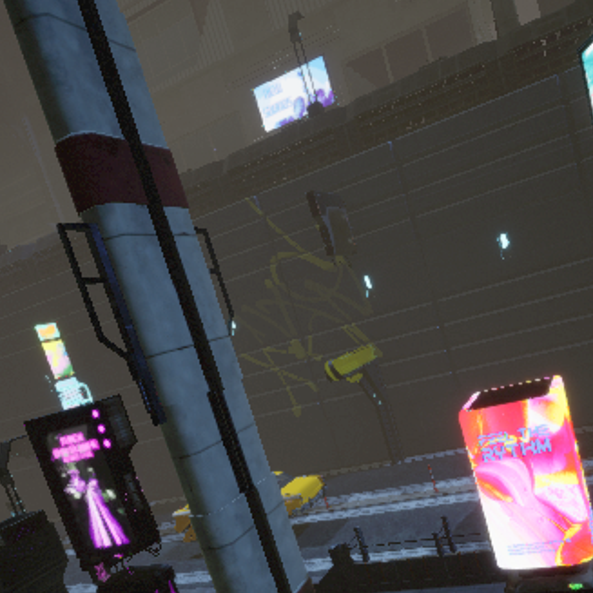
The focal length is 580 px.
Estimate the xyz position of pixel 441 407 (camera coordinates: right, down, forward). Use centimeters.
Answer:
(583, 444, 2230)

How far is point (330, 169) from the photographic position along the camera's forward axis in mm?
23511

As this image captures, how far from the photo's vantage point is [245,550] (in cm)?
1037

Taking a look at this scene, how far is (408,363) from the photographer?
22.6 m

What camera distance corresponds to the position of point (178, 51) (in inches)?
1779

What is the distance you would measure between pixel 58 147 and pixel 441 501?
13343mm

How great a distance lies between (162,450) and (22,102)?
3384 centimetres

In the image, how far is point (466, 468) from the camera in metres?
19.1

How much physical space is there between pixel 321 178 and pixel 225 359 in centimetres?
1353

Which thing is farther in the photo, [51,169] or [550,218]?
[51,169]

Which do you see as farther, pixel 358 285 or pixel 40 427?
pixel 358 285

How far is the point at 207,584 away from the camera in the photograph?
638 inches

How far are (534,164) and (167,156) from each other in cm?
1326

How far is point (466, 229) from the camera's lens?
21.4 meters

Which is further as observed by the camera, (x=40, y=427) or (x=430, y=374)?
(x=430, y=374)

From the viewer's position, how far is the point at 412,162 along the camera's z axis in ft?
72.2

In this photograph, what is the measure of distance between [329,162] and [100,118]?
1432 cm

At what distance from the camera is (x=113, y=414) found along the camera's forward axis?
12033mm

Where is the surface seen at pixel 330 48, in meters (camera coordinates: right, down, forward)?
(2.52, -14.75, 39.18)

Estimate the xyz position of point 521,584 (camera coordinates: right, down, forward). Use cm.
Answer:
(371, 476, 852)

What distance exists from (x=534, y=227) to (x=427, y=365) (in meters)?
6.40

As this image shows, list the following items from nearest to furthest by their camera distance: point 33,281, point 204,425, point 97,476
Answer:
point 204,425 → point 97,476 → point 33,281

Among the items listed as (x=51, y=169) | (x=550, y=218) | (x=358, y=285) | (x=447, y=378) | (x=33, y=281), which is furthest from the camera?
(x=51, y=169)
